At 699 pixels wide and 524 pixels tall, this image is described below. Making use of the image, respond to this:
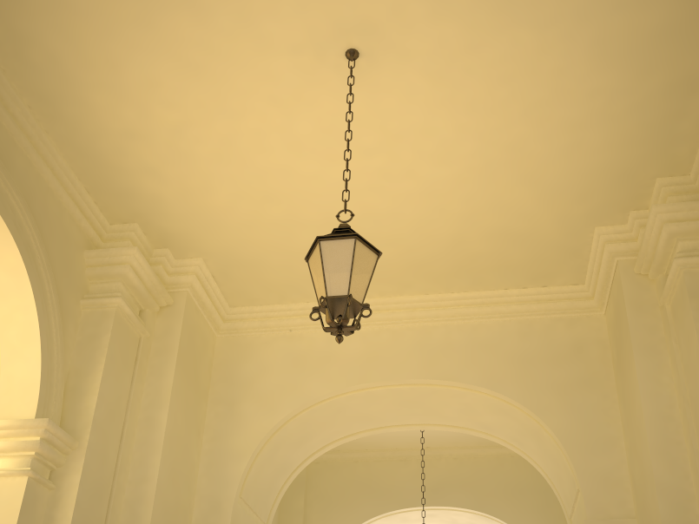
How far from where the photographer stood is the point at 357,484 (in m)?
12.3

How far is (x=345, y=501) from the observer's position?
12163mm

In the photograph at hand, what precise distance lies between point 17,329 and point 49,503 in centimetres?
151

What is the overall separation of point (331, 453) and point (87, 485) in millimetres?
6642

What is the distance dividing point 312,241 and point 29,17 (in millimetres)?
3254

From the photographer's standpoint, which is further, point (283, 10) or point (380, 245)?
point (380, 245)

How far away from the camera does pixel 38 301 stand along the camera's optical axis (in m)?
6.48

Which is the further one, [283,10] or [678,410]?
[678,410]

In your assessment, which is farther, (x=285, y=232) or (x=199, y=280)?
(x=199, y=280)

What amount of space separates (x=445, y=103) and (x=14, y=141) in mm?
3598

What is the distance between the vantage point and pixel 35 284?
6.46 metres

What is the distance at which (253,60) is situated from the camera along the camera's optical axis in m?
6.15

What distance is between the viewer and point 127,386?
735cm

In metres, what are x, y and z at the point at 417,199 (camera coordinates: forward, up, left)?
(7.38, 0.58, -0.64)

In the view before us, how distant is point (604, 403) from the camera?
777 cm

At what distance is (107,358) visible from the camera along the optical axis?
7011 millimetres

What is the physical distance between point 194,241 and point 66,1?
2.81 m

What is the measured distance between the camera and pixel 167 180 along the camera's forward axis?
7274 millimetres

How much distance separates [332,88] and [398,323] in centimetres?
323

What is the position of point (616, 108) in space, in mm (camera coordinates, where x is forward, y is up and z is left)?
(6405, 1233, -2172)

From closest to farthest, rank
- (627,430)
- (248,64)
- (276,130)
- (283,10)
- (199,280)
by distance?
(283,10), (248,64), (276,130), (627,430), (199,280)

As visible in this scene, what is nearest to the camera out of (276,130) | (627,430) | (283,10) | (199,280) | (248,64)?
(283,10)

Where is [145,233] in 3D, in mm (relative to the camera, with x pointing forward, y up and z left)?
(7941, 279, 2100)
